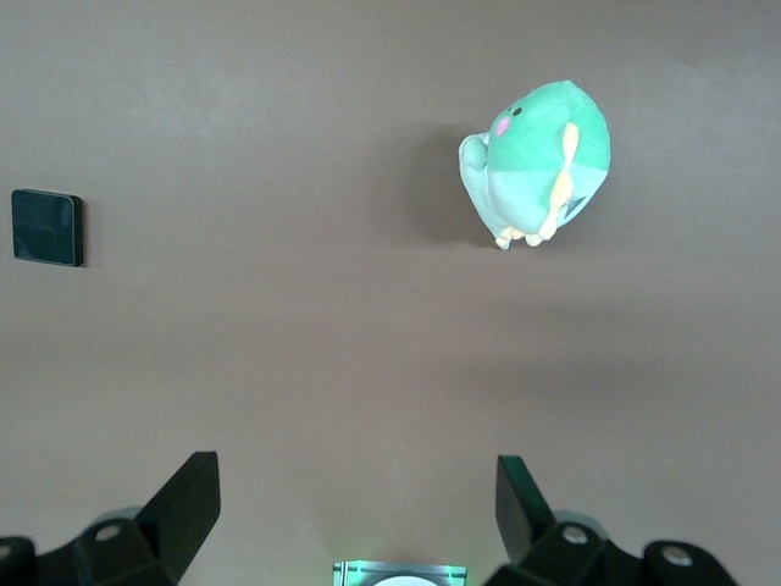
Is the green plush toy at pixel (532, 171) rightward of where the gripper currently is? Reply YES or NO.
YES
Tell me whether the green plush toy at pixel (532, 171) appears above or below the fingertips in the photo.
above
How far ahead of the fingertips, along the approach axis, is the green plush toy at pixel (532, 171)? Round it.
9 in
